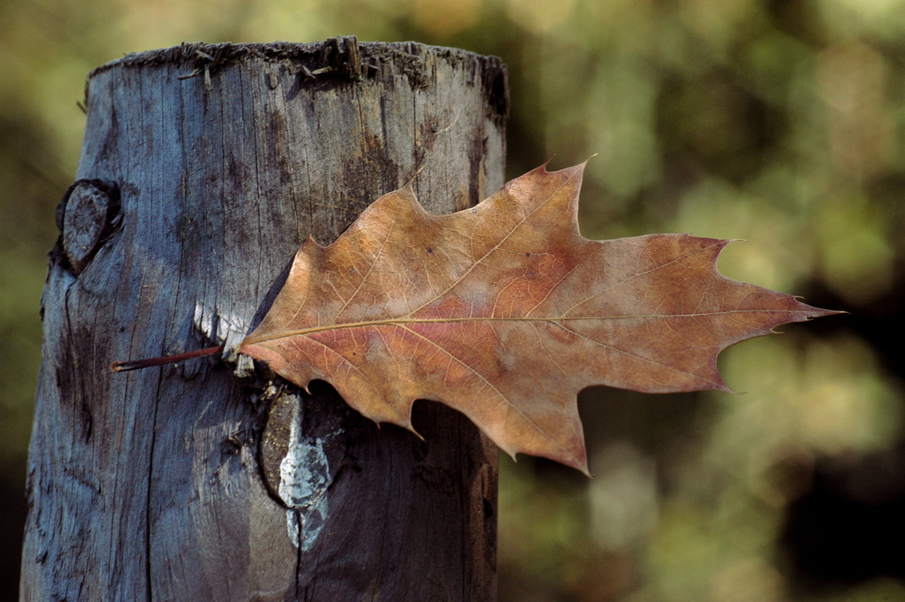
Measure the straight-line distance from the knot in wood at 86,219 to the leaf stem at 163,359.
=> roughly 5.8 cm
what is distance of the leaf midrib to the camera
=> roughly 18.4 cm
Ranking the knot in wood at 86,219 and the leaf stem by distance from the camera, which comes out farther?
=> the knot in wood
Is the spot at pixel 625,311 more distant from the camera than 30 cm?
=> no
Judge whether the spot at pixel 515,220 lies more than 8 cm away from the camera.
=> yes
How far is the spot at pixel 269,221 from where the picture was taken?
=> roughly 19.0 cm
depth from camera for the spot at pixel 384,474
=> roughly 18.8 cm
How much is the distance from the leaf midrib at 490,319 to the spot at pixel 269,221?
=> roughly 6.5 cm
